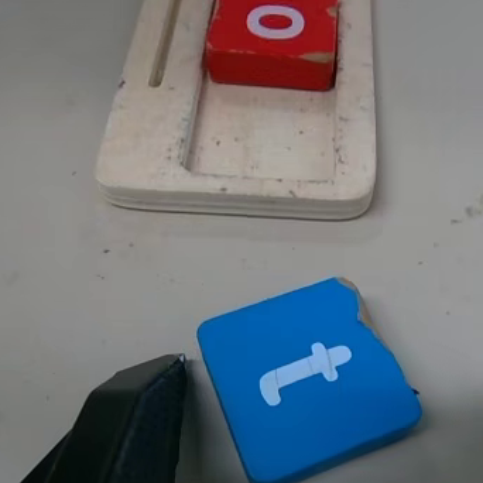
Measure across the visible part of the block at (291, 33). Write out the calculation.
Real size: about 3.0 cm
Opposite edges: (209, 33), (336, 33)
Apparent size = 336 - 209 = 127 px
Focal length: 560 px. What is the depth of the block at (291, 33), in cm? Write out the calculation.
Distance from the camera = focal length * real size / apparent size = 560 * 3.0 / 127 = 13.2 cm
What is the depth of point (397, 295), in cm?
10.8
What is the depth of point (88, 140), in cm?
12.4
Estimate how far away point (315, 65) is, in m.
0.127
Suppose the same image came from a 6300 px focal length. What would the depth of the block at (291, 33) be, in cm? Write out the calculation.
Distance from the camera = focal length * real size / apparent size = 6300 * 3.0 / 127 = 148.8 cm
